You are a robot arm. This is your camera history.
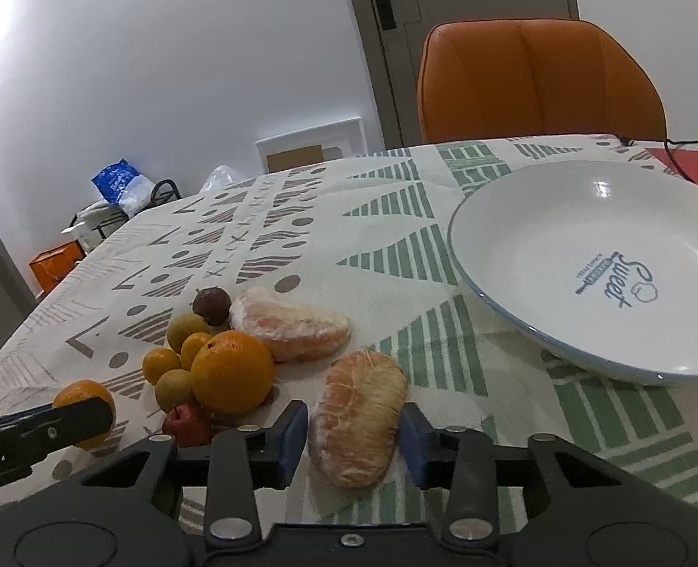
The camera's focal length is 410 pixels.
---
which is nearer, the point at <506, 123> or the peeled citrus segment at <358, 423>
The peeled citrus segment at <358, 423>

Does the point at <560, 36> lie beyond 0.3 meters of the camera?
Yep

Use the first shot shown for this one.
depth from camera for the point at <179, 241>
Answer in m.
0.401 meters

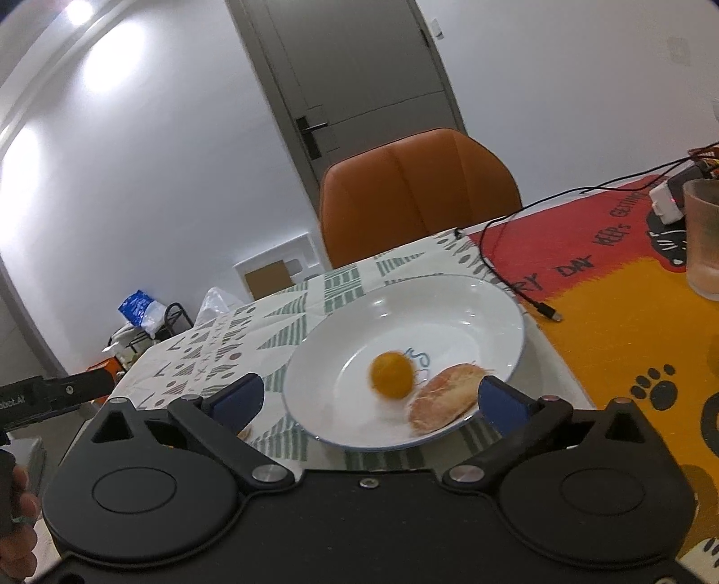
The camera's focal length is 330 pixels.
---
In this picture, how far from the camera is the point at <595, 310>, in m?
0.258 meters

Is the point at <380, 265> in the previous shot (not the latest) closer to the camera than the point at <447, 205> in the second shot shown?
Yep

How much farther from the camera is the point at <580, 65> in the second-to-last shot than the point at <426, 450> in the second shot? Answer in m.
0.366 meters

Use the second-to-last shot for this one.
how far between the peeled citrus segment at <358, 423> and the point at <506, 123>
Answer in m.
0.650 meters

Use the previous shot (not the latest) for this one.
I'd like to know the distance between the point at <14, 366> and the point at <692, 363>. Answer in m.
0.498 meters

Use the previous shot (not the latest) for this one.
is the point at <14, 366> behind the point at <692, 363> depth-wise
Yep

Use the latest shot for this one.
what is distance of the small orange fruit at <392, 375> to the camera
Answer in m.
0.248 meters

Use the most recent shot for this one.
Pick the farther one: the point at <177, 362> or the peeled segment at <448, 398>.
The point at <177, 362>

